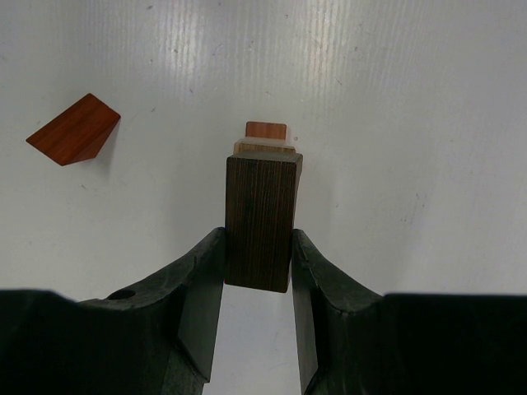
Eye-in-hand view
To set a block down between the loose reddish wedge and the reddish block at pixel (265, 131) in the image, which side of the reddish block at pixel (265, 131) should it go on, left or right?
Left
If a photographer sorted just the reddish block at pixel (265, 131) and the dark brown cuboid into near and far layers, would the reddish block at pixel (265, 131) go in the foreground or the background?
The background
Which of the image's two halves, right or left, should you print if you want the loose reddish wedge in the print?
Left
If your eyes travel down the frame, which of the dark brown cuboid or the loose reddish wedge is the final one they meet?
The dark brown cuboid
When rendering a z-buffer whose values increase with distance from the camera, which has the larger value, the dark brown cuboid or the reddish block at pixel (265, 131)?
The reddish block
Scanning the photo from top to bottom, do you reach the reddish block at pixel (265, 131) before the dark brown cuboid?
Yes
